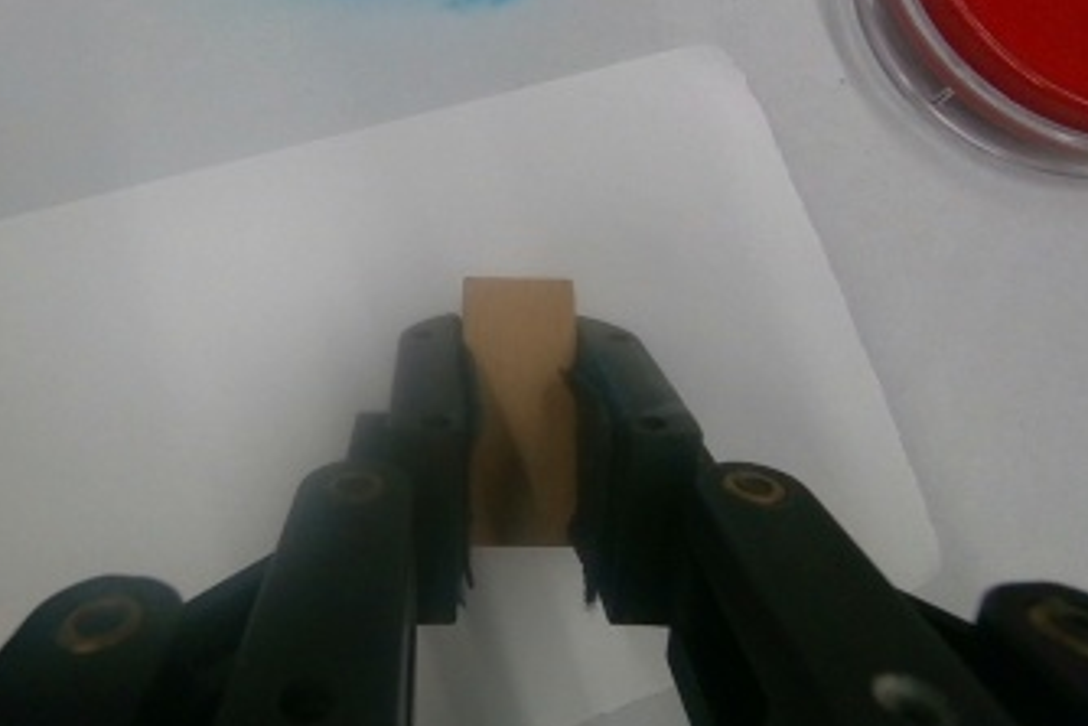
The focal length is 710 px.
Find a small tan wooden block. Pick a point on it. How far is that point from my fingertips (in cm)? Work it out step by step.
Where the fingertips would meet: at (510, 399), depth ≈ 11.2 cm
Small tan wooden block: at (516, 408), depth ≈ 9.2 cm
Forward = object depth − fingertip depth = 9.2 − 11.2 = -2.0 cm
Right of the fingertips ≈ -0.1 cm
Down from the fingertips ≈ 0.0 cm
Total distance = √(forward² + right² + down²) = √((-2.0)² + (-0.1)² + 0.0²) = 2.0 cm
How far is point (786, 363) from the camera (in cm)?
12.1
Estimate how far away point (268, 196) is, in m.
0.121
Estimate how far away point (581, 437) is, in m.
0.087
